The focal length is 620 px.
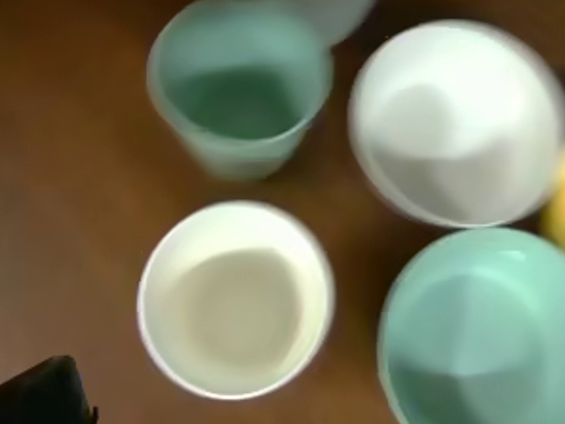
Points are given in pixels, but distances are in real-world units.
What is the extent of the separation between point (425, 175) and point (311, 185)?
0.068 m

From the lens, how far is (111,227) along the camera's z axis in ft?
1.140

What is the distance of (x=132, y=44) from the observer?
37.6 cm

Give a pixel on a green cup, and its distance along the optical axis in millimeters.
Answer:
(240, 82), 349 millimeters

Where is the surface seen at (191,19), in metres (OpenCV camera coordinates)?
(-0.042, -0.090, 0.295)

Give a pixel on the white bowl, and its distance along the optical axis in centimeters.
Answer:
(459, 120), 36.8 centimeters

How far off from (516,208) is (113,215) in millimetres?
216

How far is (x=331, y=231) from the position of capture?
350 millimetres

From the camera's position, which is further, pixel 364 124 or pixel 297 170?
pixel 297 170

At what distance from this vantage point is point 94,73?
37.1 cm

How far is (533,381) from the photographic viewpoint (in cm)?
32.6

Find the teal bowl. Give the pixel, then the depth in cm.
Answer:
(499, 352), 33.1 cm

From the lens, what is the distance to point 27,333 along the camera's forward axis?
1.094 feet

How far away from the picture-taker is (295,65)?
0.315m

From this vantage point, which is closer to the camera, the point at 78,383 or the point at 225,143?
the point at 78,383

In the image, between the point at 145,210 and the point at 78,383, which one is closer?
the point at 78,383

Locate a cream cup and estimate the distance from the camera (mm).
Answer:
[236, 297], 337 mm

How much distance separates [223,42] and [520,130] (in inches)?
7.05

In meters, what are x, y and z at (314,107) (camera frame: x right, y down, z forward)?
(0.015, -0.048, 0.283)

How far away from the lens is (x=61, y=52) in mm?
374

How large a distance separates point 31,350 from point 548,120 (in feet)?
0.967
